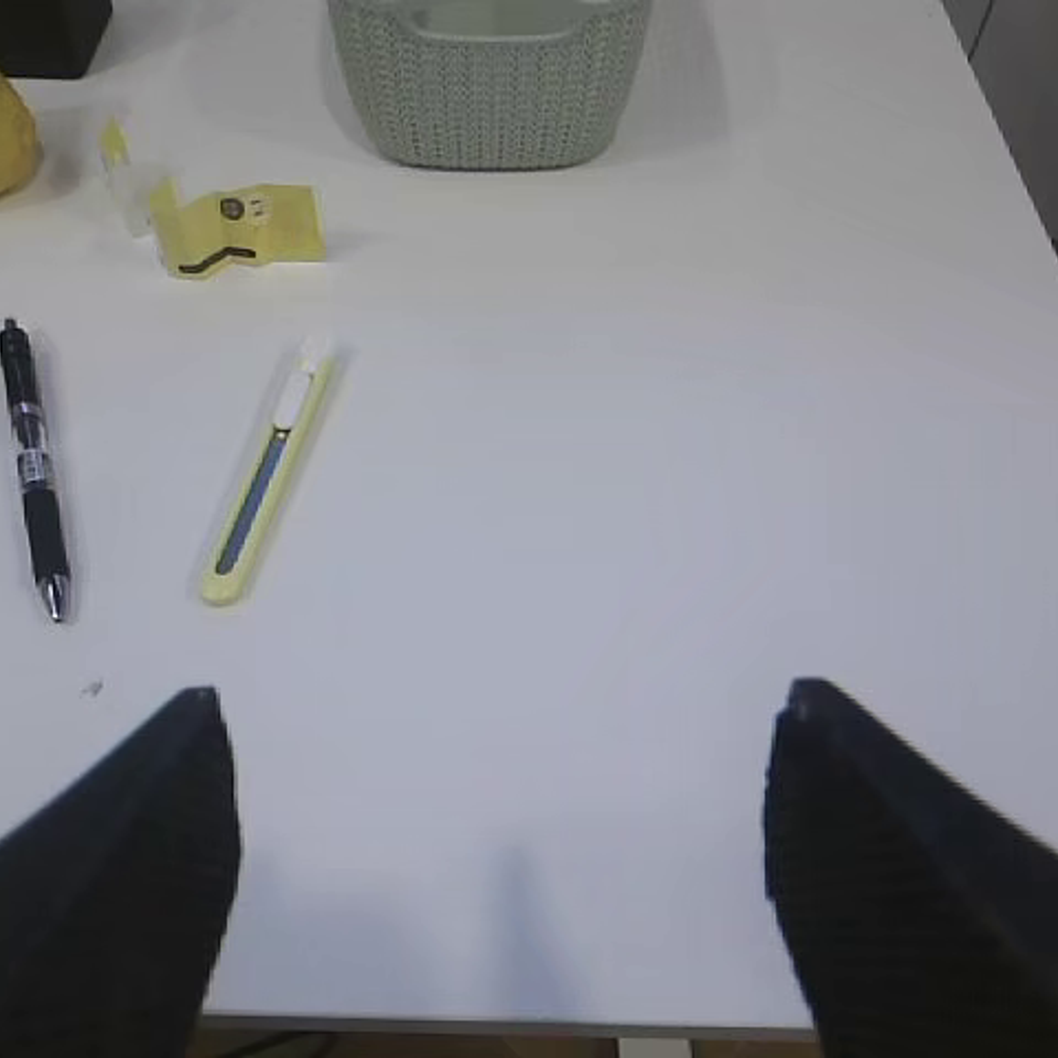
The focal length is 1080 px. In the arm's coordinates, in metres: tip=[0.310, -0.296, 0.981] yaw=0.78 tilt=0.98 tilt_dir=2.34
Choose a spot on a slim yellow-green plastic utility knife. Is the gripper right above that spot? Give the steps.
Slim yellow-green plastic utility knife: pixel (285, 439)
Going straight down, the gripper lands at: (471, 981)
Error right in the image ≈ -0.070 m
Error up in the image ≈ 0.192 m
Image right, in the arm's axes = (cos(yaw), sin(yaw)) = (cos(0.78), sin(0.78)) = (0.711, 0.703)
Image up, in the arm's axes = (-sin(yaw), cos(yaw)) = (-0.703, 0.711)
Move = error right * image right + error up * image up = -0.070 * (0.711, 0.703) + 0.192 * (-0.703, 0.711) = (-0.185, 0.087) m
New position = tip + move = (0.310, -0.296) + (-0.185, 0.087) = (0.125, -0.209) m
Distance to move = sqrt((-0.185)^2 + 0.087^2) = 0.204 m
Lined up (within 0.02 m)? 0.204 >= 0.02, so no
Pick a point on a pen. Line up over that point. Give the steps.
Pen: pixel (14, 351)
Going straight down, the gripper lands at: (471, 981)
Error right in the image ≈ -0.179 m
Error up in the image ≈ 0.232 m
Image right, in the arm's axes = (cos(yaw), sin(yaw)) = (cos(0.78), sin(0.78)) = (0.711, 0.703)
Image up, in the arm's axes = (-sin(yaw), cos(yaw)) = (-0.703, 0.711)
Move = error right * image right + error up * image up = -0.179 * (0.711, 0.703) + 0.232 * (-0.703, 0.711) = (-0.290, 0.039) m
New position = tip + move = (0.310, -0.296) + (-0.290, 0.039) = (0.020, -0.257) m
Distance to move = sqrt((-0.290)^2 + 0.039^2) = 0.293 m
Lined up already (within 0.02 m)? 0.293 >= 0.02, so no
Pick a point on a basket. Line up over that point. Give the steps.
Basket: pixel (461, 82)
Going straight down, the gripper lands at: (471, 981)
Error right in the image ≈ -0.003 m
Error up in the image ≈ 0.363 m
Image right, in the arm's axes = (cos(yaw), sin(yaw)) = (cos(0.78), sin(0.78)) = (0.711, 0.703)
Image up, in the arm's axes = (-sin(yaw), cos(yaw)) = (-0.703, 0.711)
Move = error right * image right + error up * image up = -0.003 * (0.711, 0.703) + 0.363 * (-0.703, 0.711) = (-0.257, 0.256) m
New position = tip + move = (0.310, -0.296) + (-0.257, 0.256) = (0.053, -0.040) m
Distance to move = sqrt((-0.257)^2 + 0.256^2) = 0.363 m
Lined up already (within 0.02 m)? 0.363 >= 0.02, so no
